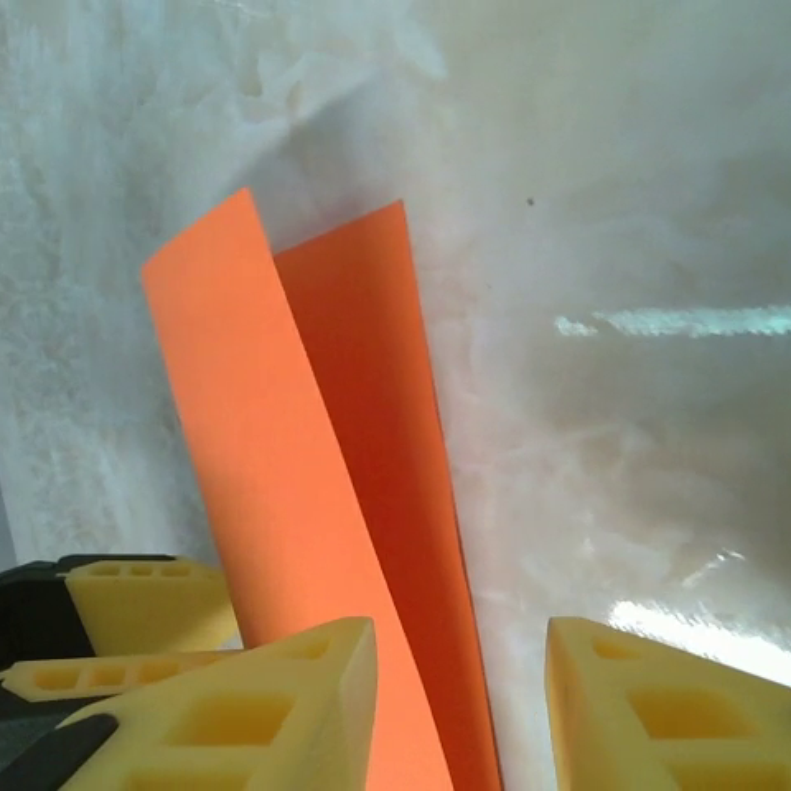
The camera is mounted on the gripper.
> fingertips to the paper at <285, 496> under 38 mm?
no
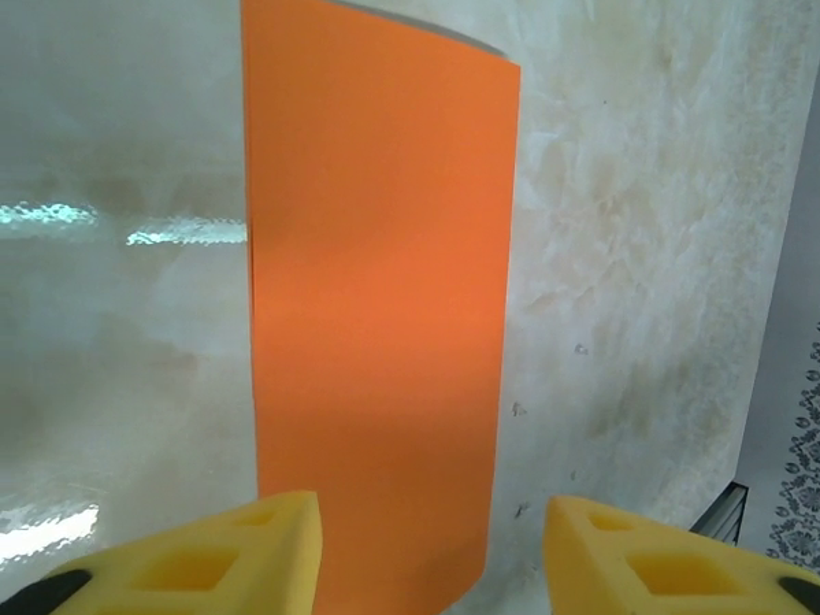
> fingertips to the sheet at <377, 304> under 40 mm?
no
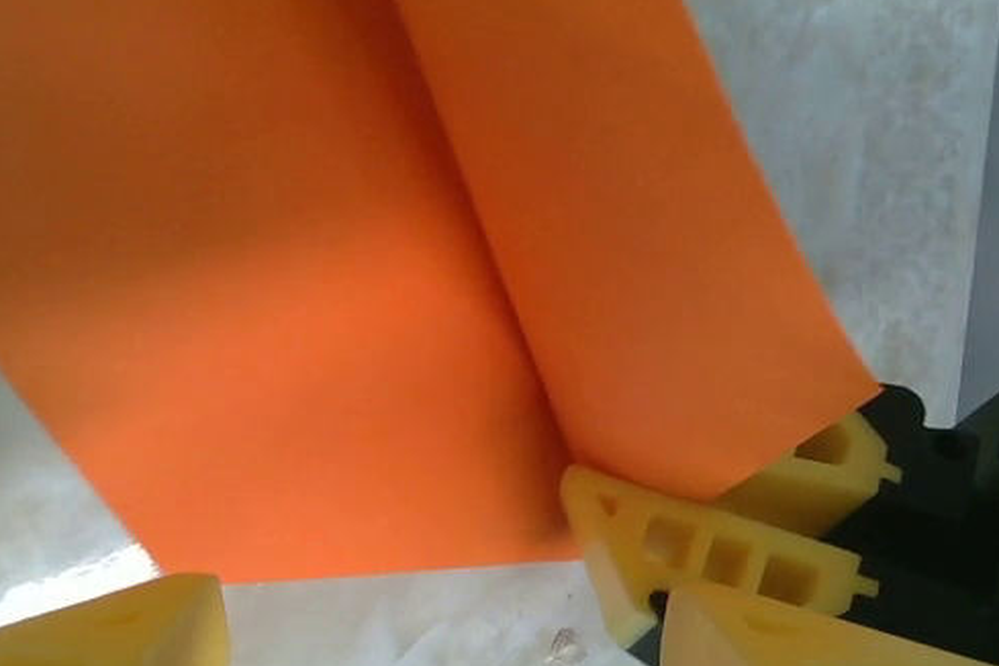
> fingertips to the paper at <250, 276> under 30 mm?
no
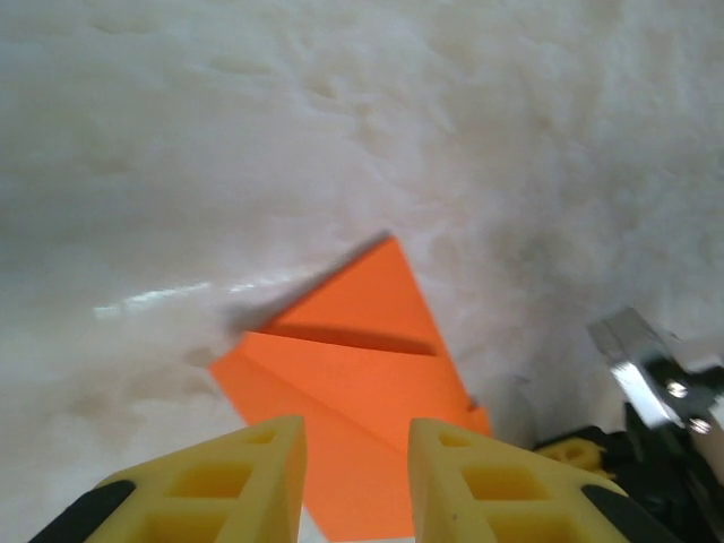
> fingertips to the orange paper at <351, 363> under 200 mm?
yes
